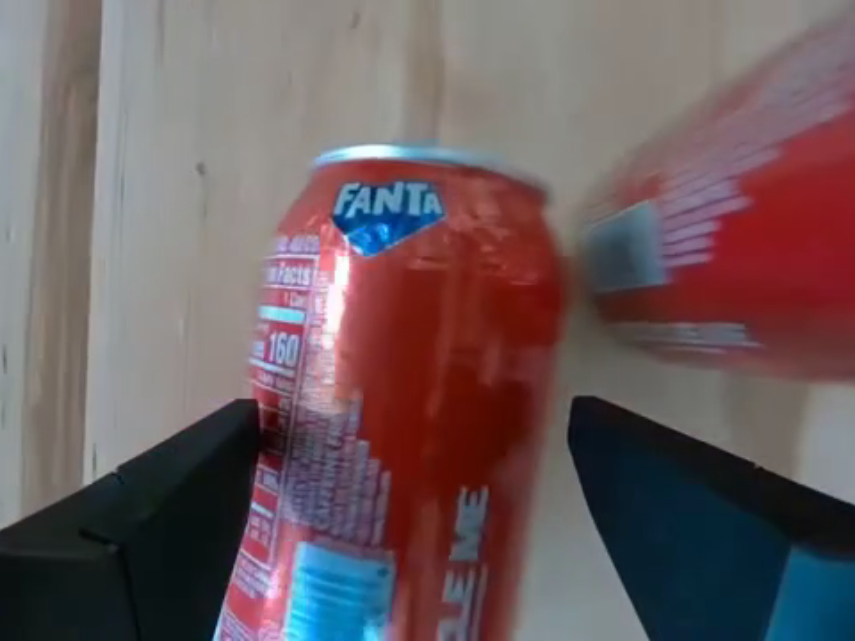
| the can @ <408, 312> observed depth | 10 centimeters |
